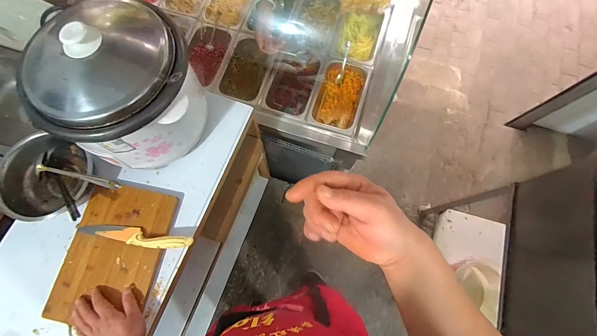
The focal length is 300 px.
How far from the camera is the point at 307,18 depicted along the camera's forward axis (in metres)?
1.101

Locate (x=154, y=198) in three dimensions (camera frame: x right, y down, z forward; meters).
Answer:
(-0.334, 0.071, 0.672)

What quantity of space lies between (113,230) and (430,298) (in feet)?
2.109

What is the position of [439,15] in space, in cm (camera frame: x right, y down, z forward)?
(105.8, -115.1, 224.4)

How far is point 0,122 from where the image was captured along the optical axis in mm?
1010

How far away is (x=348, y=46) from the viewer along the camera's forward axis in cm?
101.6

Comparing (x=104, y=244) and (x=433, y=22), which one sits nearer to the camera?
(x=104, y=244)

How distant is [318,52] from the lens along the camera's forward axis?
3.516ft

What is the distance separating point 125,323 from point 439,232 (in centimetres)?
122.7

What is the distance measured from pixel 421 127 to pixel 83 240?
5.215ft

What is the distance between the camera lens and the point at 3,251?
610mm

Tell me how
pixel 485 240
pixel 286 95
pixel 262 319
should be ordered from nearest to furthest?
pixel 262 319
pixel 286 95
pixel 485 240

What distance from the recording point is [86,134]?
492mm

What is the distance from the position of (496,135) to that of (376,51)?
3.460 feet

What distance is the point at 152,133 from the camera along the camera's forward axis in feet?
1.773

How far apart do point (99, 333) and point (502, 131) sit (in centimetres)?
196.7

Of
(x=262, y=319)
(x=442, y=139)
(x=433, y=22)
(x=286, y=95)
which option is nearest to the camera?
(x=262, y=319)

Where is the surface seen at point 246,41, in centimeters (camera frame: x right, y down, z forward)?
(-18.8, -45.4, 104.3)

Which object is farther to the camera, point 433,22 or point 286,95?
point 433,22

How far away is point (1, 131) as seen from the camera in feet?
3.349

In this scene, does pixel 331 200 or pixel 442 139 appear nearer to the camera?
pixel 331 200

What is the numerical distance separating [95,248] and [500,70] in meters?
2.818

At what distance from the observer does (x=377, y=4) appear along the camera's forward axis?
95.4 centimetres
